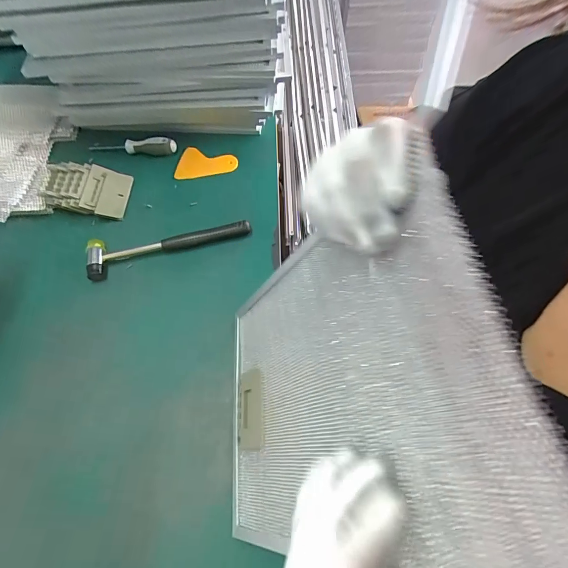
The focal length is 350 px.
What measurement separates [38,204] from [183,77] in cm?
30.4

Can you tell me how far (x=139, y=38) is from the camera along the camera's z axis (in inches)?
18.07

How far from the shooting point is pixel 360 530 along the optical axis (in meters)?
0.199

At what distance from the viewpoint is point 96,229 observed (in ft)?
1.840

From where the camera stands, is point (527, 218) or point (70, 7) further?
point (70, 7)

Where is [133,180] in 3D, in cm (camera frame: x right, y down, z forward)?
(-25.6, -17.6, 59.7)

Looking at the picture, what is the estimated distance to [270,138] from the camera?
64.4 centimetres

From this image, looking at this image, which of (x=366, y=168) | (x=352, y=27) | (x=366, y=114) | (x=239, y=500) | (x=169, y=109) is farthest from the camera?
(x=352, y=27)

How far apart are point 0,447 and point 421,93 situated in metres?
1.578

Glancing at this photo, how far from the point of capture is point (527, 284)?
226 mm

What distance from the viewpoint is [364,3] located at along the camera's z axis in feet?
4.069

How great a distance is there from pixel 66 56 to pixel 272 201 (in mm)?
365

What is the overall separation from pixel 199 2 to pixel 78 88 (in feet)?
0.798

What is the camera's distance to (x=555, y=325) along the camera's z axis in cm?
21.4

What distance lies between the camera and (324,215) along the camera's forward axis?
0.238 meters

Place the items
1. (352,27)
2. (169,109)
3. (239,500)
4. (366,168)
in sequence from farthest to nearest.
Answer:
1. (352,27)
2. (169,109)
3. (239,500)
4. (366,168)

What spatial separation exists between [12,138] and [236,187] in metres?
0.383

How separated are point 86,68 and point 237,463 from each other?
0.567m

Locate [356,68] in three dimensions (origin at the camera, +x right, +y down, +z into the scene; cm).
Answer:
(29.5, -87.4, 142.1)

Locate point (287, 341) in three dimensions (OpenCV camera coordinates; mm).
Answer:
(4, 59, 358)

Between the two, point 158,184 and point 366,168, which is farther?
point 158,184

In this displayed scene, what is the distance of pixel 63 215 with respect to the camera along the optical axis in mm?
560
